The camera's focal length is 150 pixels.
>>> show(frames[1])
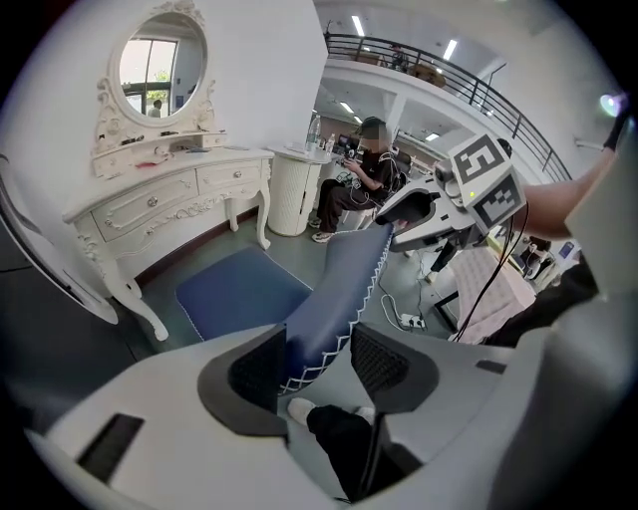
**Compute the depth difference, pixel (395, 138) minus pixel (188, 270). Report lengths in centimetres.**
About 179cm

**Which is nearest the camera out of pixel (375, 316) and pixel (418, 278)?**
Pixel (375, 316)

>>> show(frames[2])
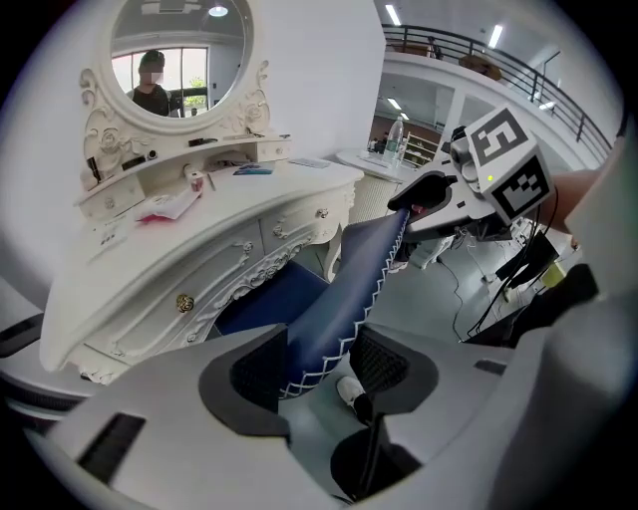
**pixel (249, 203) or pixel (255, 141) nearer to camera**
Pixel (249, 203)

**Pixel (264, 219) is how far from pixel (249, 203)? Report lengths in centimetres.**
About 5cm

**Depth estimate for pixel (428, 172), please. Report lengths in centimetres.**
About 16cm

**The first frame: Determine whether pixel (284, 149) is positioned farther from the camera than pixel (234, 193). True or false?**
True

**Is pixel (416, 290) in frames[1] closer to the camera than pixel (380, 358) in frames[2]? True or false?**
False

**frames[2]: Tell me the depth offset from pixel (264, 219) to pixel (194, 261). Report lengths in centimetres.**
About -11cm

